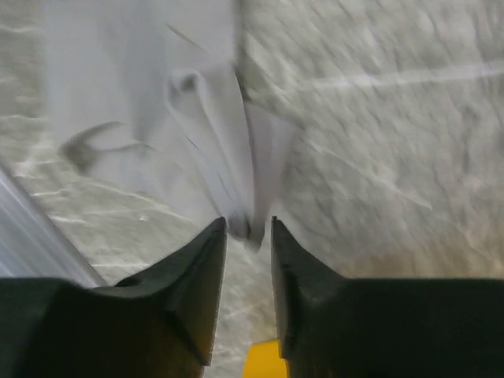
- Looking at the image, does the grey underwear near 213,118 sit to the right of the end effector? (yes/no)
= No
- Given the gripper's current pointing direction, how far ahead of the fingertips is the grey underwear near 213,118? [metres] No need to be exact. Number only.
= 0.07
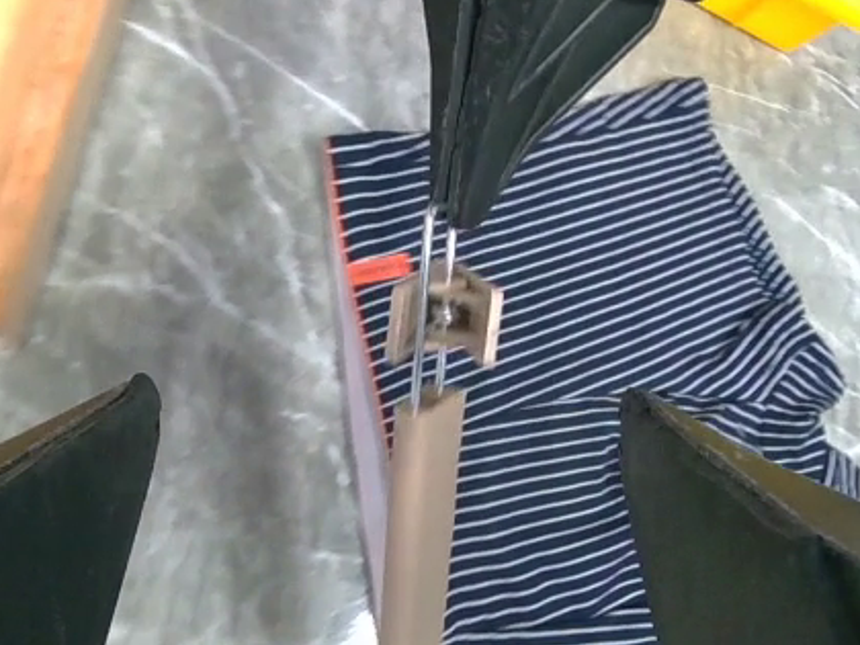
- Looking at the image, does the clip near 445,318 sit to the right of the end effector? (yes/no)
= Yes
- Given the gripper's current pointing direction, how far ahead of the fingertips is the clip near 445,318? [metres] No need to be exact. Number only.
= 0.05
